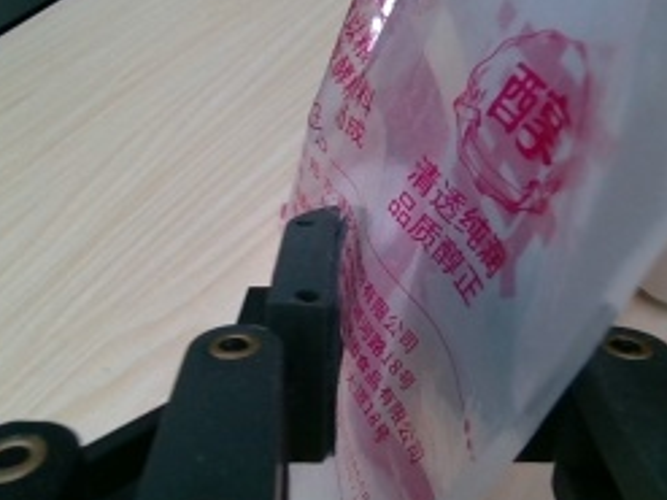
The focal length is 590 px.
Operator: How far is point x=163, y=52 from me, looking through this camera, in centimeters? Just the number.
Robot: 37.1
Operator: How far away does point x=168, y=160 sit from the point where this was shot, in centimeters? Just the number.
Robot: 29.3
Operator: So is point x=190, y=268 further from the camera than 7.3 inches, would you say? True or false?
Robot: true
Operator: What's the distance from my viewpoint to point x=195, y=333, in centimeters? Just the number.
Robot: 21.8
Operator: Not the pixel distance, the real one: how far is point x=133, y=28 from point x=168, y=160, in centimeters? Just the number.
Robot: 16.4
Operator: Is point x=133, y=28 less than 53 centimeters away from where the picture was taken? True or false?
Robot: true
